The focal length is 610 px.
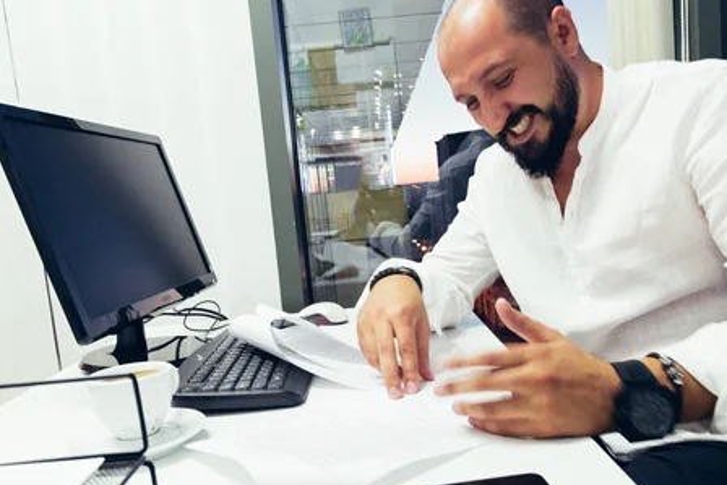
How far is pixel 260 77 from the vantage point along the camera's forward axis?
5.93ft

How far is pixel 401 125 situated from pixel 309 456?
1534 mm

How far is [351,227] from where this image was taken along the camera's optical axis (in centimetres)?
203

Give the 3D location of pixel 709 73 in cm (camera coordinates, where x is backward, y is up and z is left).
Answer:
(-107, 30, -61)

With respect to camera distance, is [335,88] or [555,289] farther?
[335,88]

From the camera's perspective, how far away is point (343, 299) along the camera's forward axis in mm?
2024

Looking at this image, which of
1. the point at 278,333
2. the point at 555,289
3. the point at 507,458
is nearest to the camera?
the point at 507,458

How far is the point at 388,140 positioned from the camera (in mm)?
2018

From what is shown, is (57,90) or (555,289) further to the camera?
(57,90)

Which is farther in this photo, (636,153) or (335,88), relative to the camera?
(335,88)

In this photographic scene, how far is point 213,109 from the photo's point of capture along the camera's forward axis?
5.93 feet

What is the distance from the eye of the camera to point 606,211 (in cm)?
110

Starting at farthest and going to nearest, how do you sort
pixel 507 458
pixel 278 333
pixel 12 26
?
pixel 12 26
pixel 278 333
pixel 507 458

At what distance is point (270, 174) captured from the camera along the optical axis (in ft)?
5.97

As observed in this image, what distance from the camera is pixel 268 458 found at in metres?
0.62

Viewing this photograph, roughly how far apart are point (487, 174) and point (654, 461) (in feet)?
2.48

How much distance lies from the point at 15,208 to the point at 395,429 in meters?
1.53

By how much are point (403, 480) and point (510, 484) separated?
105mm

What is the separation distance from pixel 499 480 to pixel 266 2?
160 cm

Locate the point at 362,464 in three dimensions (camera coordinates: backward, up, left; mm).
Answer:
(-585, -218, 1)

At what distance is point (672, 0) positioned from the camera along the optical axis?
1.89 meters

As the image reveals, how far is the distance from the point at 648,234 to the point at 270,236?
3.63ft

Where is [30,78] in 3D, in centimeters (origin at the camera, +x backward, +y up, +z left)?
(-178, 46, 95)
